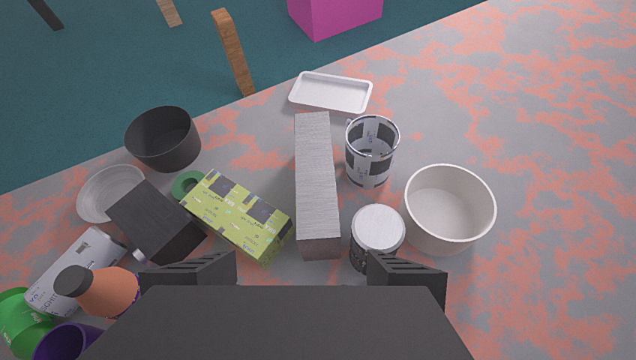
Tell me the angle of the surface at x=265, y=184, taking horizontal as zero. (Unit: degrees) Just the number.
0

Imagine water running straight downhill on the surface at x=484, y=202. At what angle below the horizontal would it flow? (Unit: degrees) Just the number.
89

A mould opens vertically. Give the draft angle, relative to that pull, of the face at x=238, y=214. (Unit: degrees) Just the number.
90

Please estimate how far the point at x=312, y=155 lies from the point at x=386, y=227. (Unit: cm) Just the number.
16.3

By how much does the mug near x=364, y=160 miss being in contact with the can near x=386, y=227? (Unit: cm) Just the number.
8.5

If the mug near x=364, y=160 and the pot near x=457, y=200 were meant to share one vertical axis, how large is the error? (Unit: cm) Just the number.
14.6

